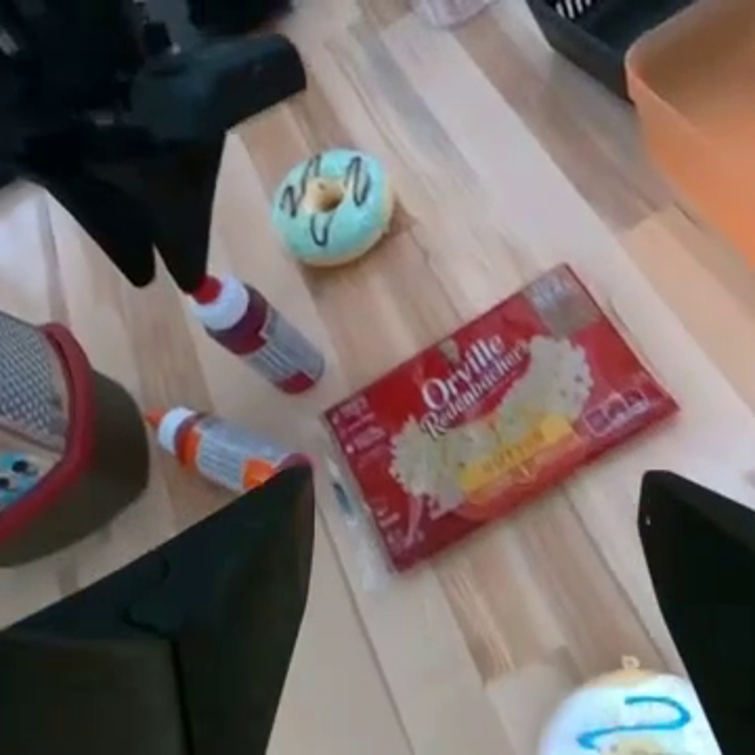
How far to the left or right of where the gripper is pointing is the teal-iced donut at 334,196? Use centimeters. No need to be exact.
Should be 6 centimeters to the left.
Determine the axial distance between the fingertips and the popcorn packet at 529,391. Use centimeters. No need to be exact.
Looks like 23 centimeters.
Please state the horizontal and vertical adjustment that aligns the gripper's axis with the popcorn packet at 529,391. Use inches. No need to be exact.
Go 2 inches to the right and 3 inches down.
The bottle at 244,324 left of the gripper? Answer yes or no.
yes
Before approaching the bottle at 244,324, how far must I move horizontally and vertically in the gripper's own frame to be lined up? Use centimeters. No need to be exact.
Aligning the claw with the bottle at 244,324 in the end effector's frame takes 10 centimeters to the left and 4 centimeters down.
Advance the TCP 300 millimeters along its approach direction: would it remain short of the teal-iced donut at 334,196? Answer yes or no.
yes
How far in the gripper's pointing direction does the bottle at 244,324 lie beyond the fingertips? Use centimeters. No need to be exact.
Approx. 24 centimeters.
